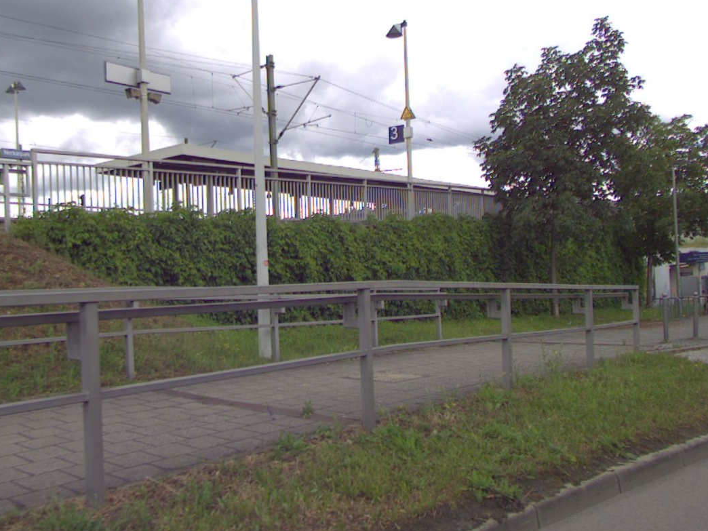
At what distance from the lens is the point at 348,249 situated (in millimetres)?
15780

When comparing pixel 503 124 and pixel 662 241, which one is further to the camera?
pixel 662 241

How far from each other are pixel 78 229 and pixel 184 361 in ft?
10.7

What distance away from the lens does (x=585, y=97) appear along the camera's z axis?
23.0 metres

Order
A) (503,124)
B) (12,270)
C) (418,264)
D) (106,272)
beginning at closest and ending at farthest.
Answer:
(12,270), (106,272), (418,264), (503,124)

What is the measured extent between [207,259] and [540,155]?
12601 mm

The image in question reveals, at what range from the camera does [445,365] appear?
30.0ft

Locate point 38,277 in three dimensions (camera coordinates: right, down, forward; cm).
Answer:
(-413, 16, 831)

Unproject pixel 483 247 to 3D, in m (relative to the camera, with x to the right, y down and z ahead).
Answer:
(3.86, -0.52, 21.58)

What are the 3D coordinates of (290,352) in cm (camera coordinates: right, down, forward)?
(-93, 122, 974)

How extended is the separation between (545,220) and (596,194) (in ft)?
9.96

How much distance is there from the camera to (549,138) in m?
21.3

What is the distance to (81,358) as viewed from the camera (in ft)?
23.8

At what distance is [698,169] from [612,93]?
37.9 ft

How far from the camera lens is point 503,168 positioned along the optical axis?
21299 millimetres

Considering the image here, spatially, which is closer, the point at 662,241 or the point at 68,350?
the point at 68,350

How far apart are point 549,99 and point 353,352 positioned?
1595 centimetres

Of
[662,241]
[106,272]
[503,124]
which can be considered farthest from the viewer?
[662,241]

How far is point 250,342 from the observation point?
976cm

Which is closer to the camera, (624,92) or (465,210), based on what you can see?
(465,210)

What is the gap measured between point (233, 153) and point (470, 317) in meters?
16.6

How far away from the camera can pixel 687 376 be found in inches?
315

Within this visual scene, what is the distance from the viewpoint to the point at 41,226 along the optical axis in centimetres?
953
